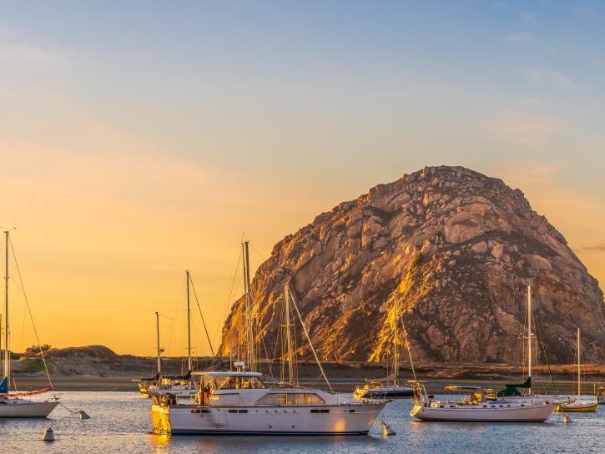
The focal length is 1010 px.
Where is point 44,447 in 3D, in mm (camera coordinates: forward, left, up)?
(72198, 18614, -15946)

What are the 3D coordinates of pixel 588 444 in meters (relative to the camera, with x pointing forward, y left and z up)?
(79.50, -22.38, -17.03)

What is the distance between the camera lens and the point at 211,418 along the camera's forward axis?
76.6 m

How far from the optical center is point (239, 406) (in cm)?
7559

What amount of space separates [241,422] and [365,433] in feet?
33.9

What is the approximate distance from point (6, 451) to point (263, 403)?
18838 millimetres

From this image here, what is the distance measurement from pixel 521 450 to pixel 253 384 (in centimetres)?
2063

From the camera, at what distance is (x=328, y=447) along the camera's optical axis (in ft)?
234

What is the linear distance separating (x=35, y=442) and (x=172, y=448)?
1219 centimetres

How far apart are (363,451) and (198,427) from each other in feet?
48.5

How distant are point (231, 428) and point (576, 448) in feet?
84.7

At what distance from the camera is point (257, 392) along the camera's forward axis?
7598 centimetres

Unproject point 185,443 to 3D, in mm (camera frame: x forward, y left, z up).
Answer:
(74689, 8684, -16118)

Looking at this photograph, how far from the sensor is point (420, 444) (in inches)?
3053

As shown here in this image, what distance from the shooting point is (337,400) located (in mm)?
79633

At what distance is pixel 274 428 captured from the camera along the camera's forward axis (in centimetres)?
7568

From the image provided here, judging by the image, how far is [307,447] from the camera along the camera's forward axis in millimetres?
71170

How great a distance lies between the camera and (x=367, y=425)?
7945 centimetres
